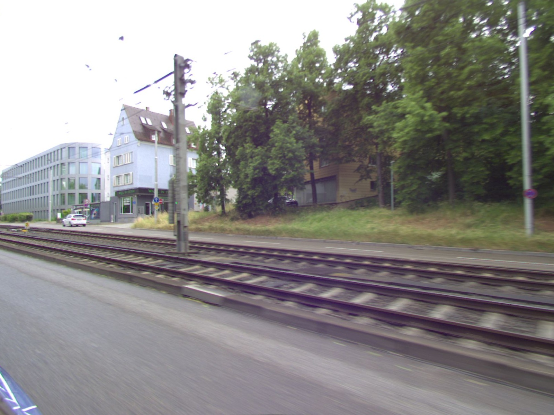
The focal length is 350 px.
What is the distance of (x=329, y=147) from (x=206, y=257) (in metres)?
23.5

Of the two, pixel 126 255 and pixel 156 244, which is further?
pixel 156 244

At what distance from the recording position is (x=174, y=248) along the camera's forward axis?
15.2 m

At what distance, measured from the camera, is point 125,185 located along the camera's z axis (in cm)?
5220

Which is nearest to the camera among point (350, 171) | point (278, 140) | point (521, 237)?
point (521, 237)

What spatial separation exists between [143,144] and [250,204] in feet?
86.8

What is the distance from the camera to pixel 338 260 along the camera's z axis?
1122cm

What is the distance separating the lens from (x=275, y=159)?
85.8 feet

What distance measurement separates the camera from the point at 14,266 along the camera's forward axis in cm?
1016

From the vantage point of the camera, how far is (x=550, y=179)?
52.8 feet

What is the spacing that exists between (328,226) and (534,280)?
50.2ft

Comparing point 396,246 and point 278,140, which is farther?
point 278,140

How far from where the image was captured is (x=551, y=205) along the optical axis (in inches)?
640

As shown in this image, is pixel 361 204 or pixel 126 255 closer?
pixel 126 255

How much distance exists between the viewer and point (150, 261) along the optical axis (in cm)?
1118

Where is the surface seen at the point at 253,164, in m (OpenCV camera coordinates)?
(-1.87, -3.33, 27.23)

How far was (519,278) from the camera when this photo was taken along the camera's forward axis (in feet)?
26.3

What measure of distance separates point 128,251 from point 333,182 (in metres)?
24.6

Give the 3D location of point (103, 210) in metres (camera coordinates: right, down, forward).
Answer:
(-28.34, 0.46, 56.39)

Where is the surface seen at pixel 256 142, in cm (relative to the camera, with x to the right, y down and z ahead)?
(-175, -528, 2877)

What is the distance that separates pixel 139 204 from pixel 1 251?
3596 cm

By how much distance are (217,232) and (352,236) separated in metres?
12.3

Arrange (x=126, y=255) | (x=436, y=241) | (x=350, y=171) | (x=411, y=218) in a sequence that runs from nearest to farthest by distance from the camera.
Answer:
(x=126, y=255), (x=436, y=241), (x=411, y=218), (x=350, y=171)
